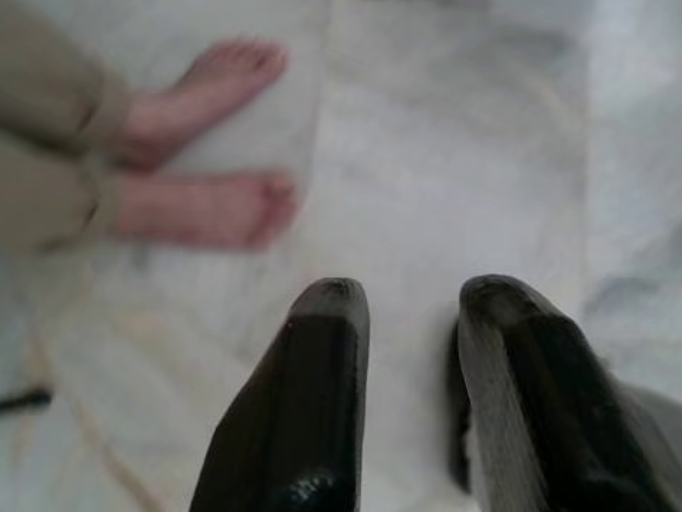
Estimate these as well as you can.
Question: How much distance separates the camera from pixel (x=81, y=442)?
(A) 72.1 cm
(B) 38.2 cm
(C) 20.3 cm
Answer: (A) 72.1 cm

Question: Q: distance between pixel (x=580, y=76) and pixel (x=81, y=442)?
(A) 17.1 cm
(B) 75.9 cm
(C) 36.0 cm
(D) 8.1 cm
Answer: (B) 75.9 cm

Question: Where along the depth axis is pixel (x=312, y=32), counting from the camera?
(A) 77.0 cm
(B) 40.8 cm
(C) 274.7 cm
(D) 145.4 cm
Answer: (A) 77.0 cm

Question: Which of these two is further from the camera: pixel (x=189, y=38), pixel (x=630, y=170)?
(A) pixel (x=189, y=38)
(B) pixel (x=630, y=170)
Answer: (A) pixel (x=189, y=38)

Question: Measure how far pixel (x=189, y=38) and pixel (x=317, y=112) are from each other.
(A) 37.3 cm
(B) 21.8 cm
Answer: (B) 21.8 cm

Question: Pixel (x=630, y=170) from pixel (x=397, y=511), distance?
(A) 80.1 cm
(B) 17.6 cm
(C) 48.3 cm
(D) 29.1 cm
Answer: (C) 48.3 cm

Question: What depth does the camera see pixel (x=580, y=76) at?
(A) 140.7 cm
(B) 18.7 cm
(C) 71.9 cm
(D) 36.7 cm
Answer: (C) 71.9 cm

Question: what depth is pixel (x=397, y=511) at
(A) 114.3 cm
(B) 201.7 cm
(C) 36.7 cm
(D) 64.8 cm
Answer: (D) 64.8 cm

